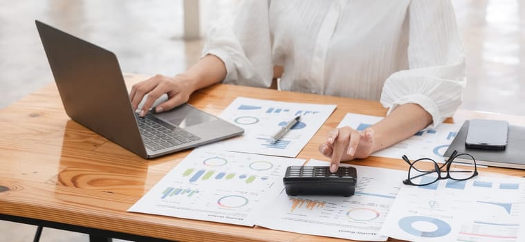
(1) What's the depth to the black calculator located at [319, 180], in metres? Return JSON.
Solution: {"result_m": 1.92}
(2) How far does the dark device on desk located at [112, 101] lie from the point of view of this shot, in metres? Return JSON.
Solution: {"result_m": 2.08}
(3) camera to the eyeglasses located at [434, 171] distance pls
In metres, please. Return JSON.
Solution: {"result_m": 2.01}
